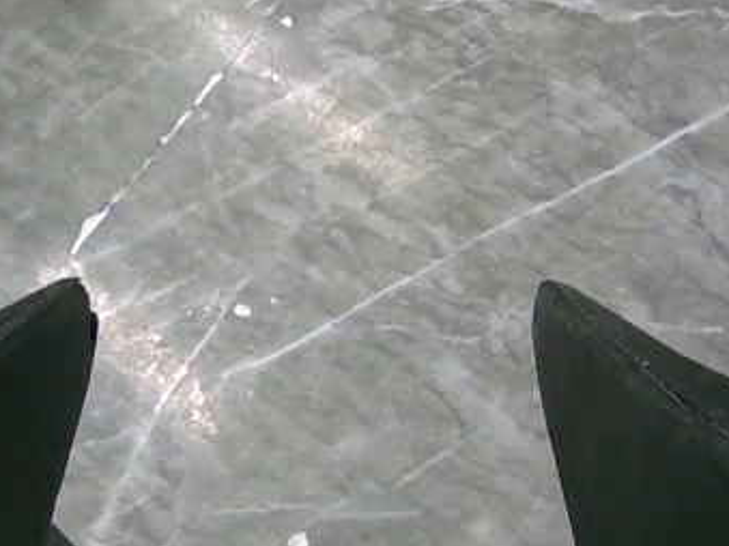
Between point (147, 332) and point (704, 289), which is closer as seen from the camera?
point (704, 289)

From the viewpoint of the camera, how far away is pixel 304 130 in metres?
0.40

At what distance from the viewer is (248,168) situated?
405 millimetres

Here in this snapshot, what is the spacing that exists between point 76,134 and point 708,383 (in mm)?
376

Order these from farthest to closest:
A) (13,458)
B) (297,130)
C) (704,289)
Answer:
(297,130) > (704,289) > (13,458)

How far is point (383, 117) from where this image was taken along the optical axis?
1.310 feet

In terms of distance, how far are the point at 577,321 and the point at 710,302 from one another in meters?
0.28

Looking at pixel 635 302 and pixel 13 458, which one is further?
pixel 635 302

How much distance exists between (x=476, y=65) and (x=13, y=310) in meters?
0.31

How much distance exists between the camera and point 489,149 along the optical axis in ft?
1.29

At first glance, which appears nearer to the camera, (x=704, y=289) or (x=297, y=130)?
(x=704, y=289)

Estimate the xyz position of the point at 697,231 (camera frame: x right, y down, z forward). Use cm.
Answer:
(14.8, -1.9, 38.0)

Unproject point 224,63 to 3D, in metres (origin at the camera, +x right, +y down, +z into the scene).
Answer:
(-0.069, -0.104, 0.410)

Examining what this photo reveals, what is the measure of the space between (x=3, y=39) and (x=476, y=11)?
24.3cm

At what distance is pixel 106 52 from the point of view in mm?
418

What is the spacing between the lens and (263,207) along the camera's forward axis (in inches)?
15.84

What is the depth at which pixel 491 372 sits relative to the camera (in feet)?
1.26

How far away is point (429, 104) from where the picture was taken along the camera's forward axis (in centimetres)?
39.7

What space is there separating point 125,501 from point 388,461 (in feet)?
0.41

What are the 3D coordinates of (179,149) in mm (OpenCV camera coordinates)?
(-91, -61, 409)

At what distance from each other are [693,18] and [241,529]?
31.4 cm

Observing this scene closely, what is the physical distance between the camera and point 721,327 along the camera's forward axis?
0.38 metres

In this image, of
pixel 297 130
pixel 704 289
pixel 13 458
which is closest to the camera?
pixel 13 458
